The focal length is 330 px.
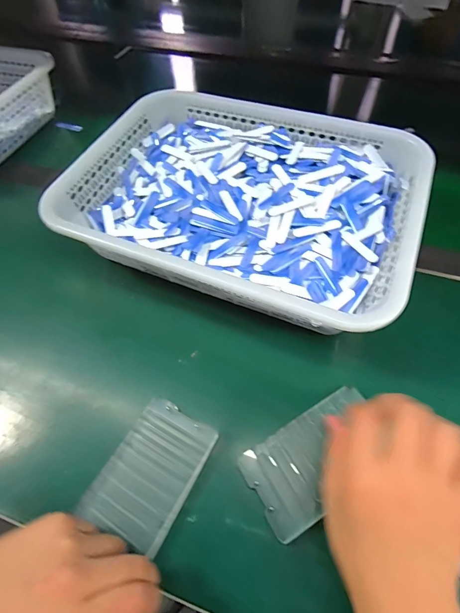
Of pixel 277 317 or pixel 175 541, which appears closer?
pixel 175 541

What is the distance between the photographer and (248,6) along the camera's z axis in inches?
39.12

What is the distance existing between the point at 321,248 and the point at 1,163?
1.627 feet

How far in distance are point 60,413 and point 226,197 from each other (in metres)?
0.90

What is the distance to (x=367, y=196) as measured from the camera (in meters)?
0.36

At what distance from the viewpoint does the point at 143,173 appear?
41.3 cm

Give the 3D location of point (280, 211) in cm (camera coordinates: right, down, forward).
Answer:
(5.5, -10.4, 36.2)

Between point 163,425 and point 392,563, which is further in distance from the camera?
point 163,425

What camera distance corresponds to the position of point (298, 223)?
35.6 centimetres

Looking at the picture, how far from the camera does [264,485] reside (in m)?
0.27

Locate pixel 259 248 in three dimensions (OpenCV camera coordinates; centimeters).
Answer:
(3.1, -6.1, 35.0)

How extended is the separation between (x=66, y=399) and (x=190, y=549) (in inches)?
34.20

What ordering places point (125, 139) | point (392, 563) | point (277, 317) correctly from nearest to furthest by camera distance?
1. point (392, 563)
2. point (277, 317)
3. point (125, 139)

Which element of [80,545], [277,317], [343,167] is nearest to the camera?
[80,545]

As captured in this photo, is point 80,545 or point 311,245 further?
point 311,245

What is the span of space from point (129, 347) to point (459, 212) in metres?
0.91

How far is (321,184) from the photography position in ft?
1.22

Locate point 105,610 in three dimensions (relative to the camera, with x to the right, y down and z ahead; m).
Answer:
(-0.071, 0.173, 0.188)

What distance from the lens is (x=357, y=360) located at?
0.37 m

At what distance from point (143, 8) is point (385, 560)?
5.417ft

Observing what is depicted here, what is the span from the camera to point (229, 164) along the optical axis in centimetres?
39.7

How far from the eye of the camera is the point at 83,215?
37.3 centimetres

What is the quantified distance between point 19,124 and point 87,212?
0.27 metres
